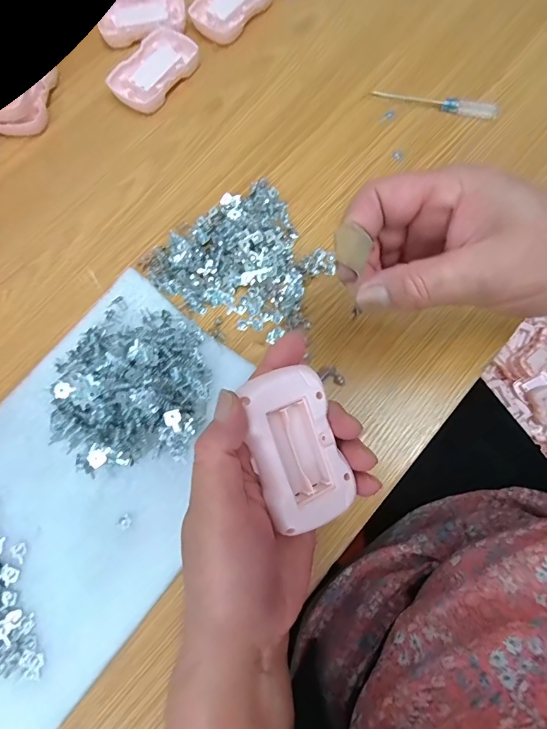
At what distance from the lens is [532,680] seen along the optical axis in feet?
0.61

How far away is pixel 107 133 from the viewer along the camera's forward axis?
0.38m

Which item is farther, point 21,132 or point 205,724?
point 21,132

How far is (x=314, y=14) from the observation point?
0.40 metres

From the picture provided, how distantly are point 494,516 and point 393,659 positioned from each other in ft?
0.49

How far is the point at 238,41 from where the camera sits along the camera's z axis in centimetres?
39.7

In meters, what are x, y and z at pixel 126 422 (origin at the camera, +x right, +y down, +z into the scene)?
(-0.102, 0.041, 0.272)

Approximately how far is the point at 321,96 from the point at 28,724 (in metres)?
0.55

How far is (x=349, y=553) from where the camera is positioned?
1.571ft

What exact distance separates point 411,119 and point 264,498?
1.203 feet

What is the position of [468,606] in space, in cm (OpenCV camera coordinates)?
(12.0, 14.9, 24.1)

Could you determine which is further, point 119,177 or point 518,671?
point 119,177

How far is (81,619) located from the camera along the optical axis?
0.27 meters

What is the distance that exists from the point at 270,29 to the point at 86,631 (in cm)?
55.2

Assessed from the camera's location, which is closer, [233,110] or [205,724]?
[205,724]

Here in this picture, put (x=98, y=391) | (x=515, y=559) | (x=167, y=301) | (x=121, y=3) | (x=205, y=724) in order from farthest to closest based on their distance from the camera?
(x=121, y=3)
(x=167, y=301)
(x=98, y=391)
(x=515, y=559)
(x=205, y=724)

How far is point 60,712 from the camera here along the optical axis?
0.26 m

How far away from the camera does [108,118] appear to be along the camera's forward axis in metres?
0.39

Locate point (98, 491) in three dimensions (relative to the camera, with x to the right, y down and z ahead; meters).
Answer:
(-0.128, 0.093, 0.286)

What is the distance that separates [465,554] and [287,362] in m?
0.19

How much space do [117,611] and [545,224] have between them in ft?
1.10

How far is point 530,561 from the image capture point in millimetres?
232

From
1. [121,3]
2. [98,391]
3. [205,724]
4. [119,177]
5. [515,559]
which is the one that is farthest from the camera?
[121,3]
